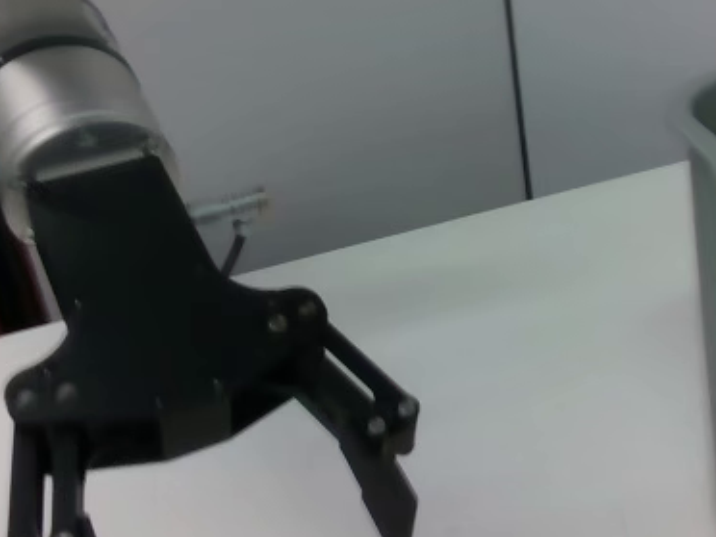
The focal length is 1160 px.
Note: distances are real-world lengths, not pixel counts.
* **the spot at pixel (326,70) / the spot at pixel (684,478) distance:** 17.4 inches.
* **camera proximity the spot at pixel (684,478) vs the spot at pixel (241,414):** The spot at pixel (241,414).
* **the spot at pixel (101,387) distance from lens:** 13.8 inches.
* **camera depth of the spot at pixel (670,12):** 34.5 inches.
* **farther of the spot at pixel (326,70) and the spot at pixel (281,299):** The spot at pixel (326,70).
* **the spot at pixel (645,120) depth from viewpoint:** 36.3 inches.
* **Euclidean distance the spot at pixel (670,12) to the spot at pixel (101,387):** 25.8 inches.
